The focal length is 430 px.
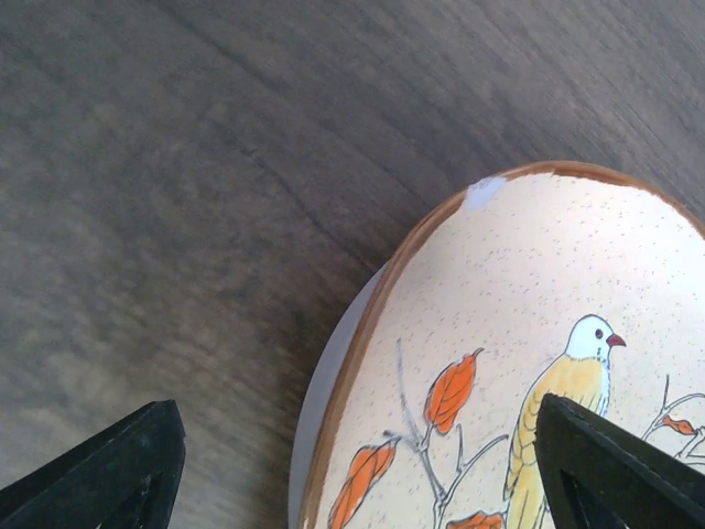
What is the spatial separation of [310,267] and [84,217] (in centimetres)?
6.7

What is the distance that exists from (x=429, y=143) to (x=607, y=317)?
3.64 inches

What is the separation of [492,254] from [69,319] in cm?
12.2

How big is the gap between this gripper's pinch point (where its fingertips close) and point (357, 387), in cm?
1.6

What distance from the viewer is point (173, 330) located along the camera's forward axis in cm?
12.7

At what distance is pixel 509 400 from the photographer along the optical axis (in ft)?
0.466

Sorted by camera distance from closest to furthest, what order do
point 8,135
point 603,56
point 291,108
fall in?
point 8,135
point 291,108
point 603,56

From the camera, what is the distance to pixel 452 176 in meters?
0.169

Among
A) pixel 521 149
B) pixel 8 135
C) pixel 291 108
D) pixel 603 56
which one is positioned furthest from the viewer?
pixel 603 56

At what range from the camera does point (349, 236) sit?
0.493 ft

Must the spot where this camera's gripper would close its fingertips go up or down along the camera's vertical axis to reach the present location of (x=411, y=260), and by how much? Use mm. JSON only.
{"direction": "up", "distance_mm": 37}

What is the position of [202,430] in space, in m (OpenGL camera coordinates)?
(-0.046, -0.048, -0.128)

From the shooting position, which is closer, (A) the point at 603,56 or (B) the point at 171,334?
(B) the point at 171,334

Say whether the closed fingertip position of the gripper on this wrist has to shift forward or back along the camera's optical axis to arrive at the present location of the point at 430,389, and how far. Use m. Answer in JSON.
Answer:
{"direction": "forward", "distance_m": 0.034}

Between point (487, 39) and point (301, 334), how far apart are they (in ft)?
0.475

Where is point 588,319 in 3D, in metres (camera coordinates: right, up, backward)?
(0.083, -0.018, -0.154)

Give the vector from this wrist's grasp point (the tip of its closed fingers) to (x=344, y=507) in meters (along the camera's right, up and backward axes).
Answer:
(-0.004, -0.027, -0.016)

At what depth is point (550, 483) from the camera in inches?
3.45

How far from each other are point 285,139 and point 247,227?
33 mm

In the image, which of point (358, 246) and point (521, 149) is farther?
point (521, 149)

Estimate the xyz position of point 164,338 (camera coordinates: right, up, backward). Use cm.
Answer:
(-5.6, -2.1, -12.6)

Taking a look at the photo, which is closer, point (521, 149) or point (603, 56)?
point (521, 149)

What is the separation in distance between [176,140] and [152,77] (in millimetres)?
20

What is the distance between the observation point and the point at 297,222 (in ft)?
0.471

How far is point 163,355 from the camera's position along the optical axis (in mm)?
125

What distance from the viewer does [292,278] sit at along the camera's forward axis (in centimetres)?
14.2

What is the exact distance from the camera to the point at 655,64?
8.81 inches
